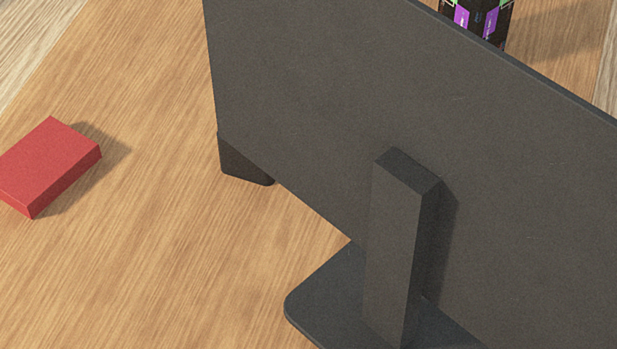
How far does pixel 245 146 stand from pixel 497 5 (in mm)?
394

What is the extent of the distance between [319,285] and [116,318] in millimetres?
228

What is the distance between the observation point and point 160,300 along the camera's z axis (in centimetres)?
104.2

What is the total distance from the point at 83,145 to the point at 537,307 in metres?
0.62

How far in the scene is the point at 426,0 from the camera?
136.8 centimetres

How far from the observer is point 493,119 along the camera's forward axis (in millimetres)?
696

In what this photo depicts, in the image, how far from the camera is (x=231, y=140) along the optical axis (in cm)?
105.8

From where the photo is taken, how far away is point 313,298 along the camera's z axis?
1031mm

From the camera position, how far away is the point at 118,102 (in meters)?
1.24

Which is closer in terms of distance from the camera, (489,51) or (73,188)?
(489,51)

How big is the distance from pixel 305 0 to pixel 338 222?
278 mm

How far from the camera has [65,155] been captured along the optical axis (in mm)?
1144

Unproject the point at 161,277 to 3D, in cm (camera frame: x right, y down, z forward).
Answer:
(-16.9, 11.8, 106.1)

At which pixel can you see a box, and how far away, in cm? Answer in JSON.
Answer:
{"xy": [44, 166], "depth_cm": 113.4}

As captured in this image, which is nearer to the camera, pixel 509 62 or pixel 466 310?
pixel 509 62

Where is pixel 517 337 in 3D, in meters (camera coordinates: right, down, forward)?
(0.192, 0.150, 0.849)

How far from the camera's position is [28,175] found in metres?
1.12
